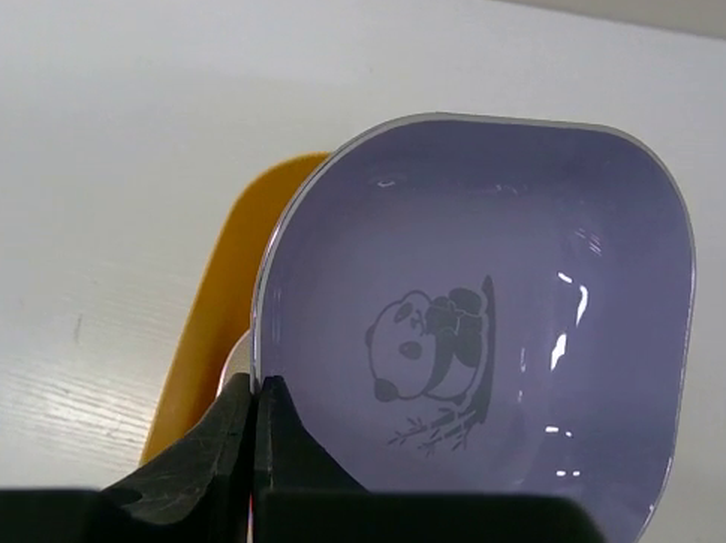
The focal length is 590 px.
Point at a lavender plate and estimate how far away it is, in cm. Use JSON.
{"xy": [475, 287], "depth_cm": 16.9}
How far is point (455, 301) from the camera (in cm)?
16.9
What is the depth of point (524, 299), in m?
0.171
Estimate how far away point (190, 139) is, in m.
0.425
